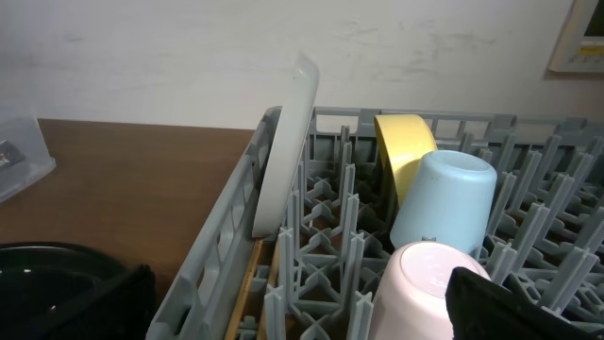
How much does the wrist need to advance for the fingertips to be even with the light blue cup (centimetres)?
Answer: 13.2 centimeters
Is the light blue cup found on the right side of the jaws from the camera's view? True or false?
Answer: true
